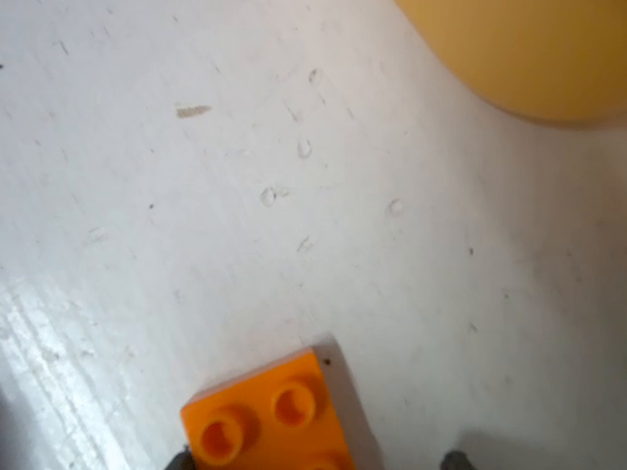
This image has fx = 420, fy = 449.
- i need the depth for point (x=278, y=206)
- 4.1 in
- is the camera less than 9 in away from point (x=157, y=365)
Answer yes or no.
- yes
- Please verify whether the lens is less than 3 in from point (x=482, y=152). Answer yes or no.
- no
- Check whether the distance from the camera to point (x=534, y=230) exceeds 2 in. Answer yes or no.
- yes
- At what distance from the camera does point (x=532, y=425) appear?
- 4.0 in
